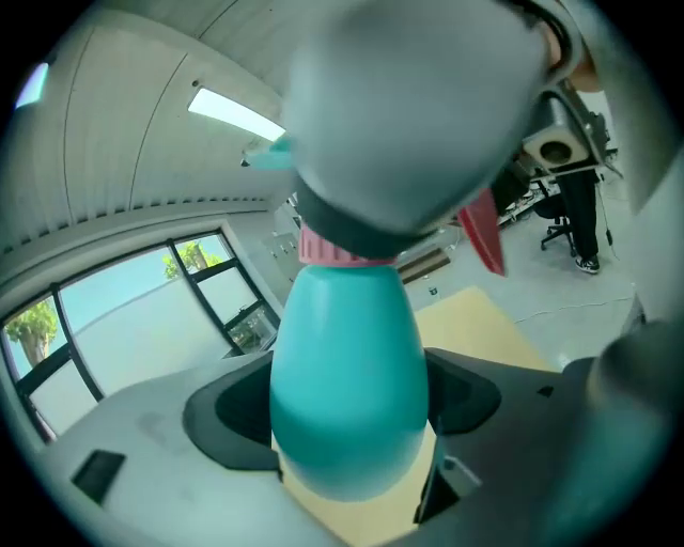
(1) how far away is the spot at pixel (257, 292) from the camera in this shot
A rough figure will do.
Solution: Around 103 inches.
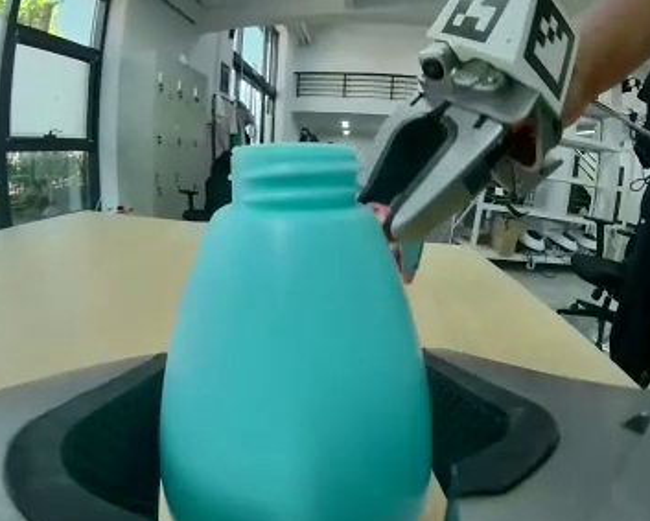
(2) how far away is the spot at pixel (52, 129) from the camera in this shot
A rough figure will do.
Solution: Around 59 inches.
